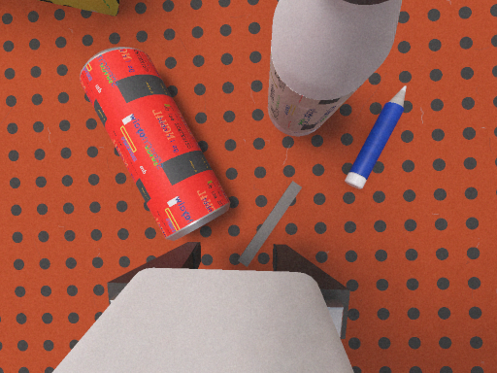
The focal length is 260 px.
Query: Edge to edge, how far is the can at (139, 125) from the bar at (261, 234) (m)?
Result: About 0.032 m.
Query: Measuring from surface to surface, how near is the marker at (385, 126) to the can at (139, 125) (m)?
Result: About 0.092 m.
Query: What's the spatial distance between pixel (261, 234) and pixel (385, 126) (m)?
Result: About 0.127 m.
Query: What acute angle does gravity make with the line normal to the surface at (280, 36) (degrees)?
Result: About 69°.
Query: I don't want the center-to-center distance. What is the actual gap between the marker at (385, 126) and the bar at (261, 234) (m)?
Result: About 0.034 m.
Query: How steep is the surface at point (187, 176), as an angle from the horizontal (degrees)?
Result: About 32°.
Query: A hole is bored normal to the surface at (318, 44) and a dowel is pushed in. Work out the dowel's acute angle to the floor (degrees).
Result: About 20°.
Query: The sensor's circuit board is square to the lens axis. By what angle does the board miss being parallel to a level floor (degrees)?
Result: About 3°.
